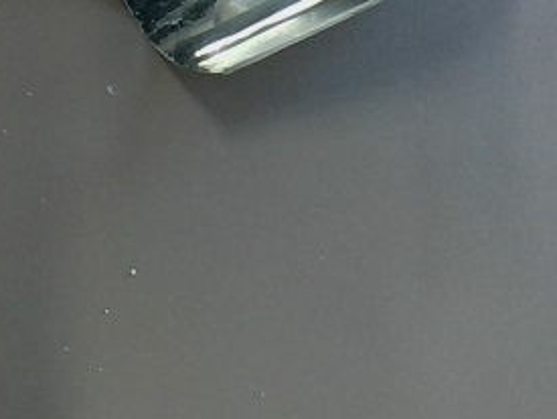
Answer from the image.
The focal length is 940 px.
(1) If I'm looking through this camera, how far away is point x=114, y=179?
Solution: 0.32 meters.
(2) Distance of point x=213, y=306 from the lens?
Solution: 0.32 meters.
(3) What's the z-distance of point x=325, y=67 from the camera?
Solution: 0.33 meters.
(4) In this photo, does point x=7, y=114 lie less than 0.14 meters from the point the shot was taken from?
Solution: No.
(5) What is the true 3D distance from point x=325, y=67 to point x=331, y=148?
Solution: 0.03 meters.
(6) What's the camera's distance to point x=35, y=399?
Solution: 0.32 meters.
(7) From the camera, how far is point x=71, y=213?
Solution: 0.32 meters.
